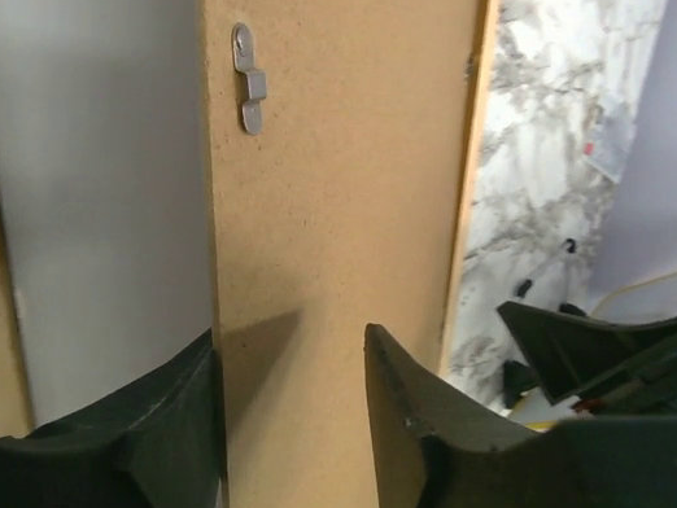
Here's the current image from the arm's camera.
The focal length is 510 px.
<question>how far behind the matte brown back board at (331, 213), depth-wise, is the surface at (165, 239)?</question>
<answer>5.0 centimetres.</answer>
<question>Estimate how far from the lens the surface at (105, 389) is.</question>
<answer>23.0 centimetres.</answer>
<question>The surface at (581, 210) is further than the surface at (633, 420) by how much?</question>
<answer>62.1 centimetres.</answer>
